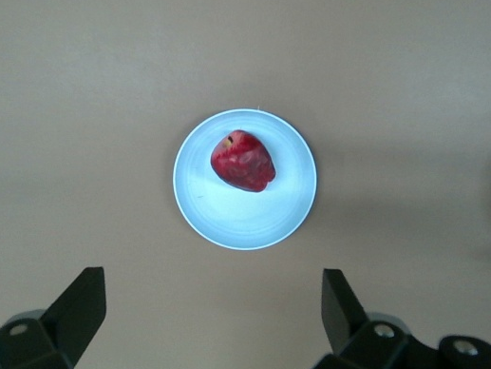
How far should the end effector advance along its axis to be level with the apple @ <240, 161>?
(1) 19.1 cm (2) 46.0 cm (3) 29.6 cm

3

Does the apple @ <240, 161> lie left or right of the jaws?
(1) right (2) left

1

In this wrist-cam shot, is the blue plate @ <238, 219> on the left or the right side of the fingers?
(1) left (2) right

2

How far ahead of your fingertips is the blue plate @ <238, 219>, counting only the way the gripper faces?
(1) 37.4 cm (2) 69.7 cm (3) 129.9 cm (4) 241.9 cm

1

